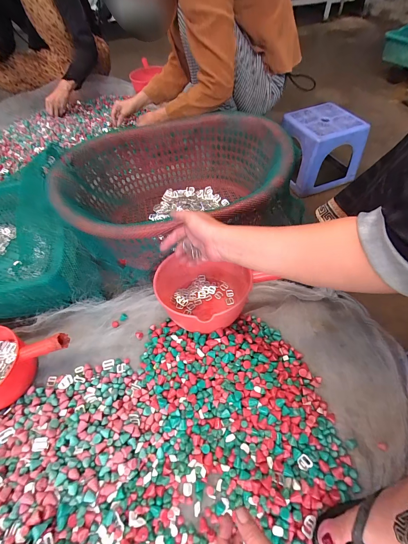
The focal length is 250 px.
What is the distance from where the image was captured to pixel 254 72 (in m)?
0.812

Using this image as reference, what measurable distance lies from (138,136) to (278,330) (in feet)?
2.001

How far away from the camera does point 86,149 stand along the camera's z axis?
24.75 inches

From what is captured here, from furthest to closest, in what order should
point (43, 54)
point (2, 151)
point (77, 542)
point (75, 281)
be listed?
point (43, 54) → point (2, 151) → point (75, 281) → point (77, 542)

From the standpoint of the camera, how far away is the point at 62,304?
55.0 cm

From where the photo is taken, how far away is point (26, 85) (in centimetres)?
114.8

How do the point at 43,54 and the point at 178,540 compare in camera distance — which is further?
the point at 43,54

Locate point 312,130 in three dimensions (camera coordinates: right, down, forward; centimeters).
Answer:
(36.2, -47.3, 85.1)

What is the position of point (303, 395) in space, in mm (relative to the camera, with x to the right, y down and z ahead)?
(177, 219, 451)

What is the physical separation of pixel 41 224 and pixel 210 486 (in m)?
0.632

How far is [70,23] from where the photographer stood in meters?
1.005

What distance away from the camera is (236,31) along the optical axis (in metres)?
0.690

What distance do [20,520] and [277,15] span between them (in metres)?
1.142

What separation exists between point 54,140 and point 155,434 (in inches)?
39.68

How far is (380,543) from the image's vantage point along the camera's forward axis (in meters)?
0.327

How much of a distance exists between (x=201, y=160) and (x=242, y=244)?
51.6 centimetres

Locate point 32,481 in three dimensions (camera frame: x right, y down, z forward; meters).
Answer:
(-0.246, 0.300, 0.365)

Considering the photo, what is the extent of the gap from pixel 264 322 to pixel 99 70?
1.389m

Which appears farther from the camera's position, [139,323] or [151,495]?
[139,323]

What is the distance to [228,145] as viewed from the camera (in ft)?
2.292

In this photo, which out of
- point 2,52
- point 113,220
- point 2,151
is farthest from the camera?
point 2,52

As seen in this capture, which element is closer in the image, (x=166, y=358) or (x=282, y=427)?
(x=282, y=427)

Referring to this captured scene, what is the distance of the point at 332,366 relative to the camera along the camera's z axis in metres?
0.482
